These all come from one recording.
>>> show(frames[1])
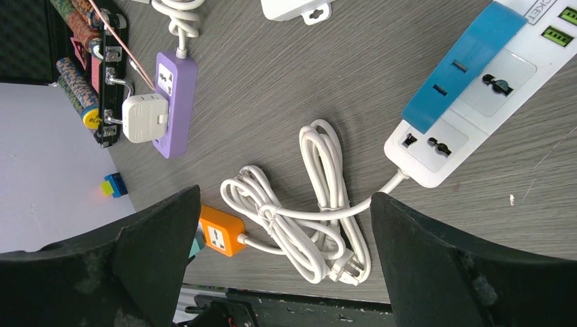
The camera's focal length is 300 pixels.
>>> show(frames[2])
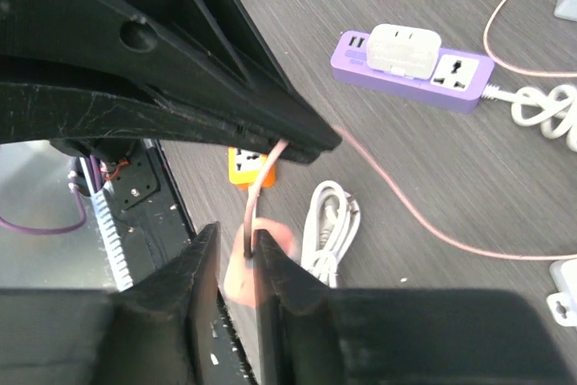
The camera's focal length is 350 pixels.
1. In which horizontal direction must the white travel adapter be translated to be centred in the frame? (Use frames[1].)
right
